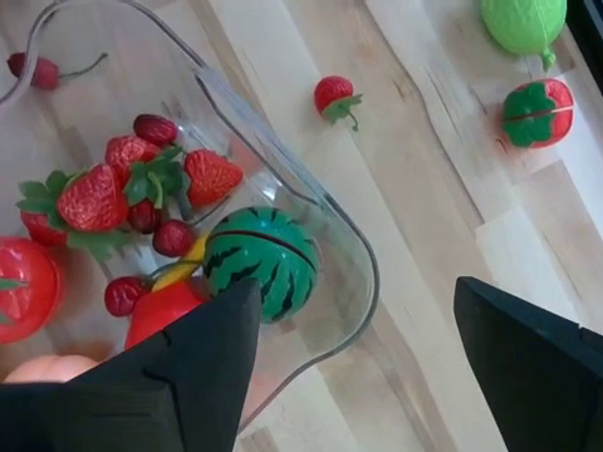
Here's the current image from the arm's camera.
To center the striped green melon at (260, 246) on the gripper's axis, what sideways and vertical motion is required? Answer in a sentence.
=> In the gripper's own frame, pointing the fingers straight at the striped green melon at (260, 246) calls for a shift of 45 millimeters left and 25 millimeters down.
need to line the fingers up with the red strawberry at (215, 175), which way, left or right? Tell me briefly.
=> Left, as far as I can tell.
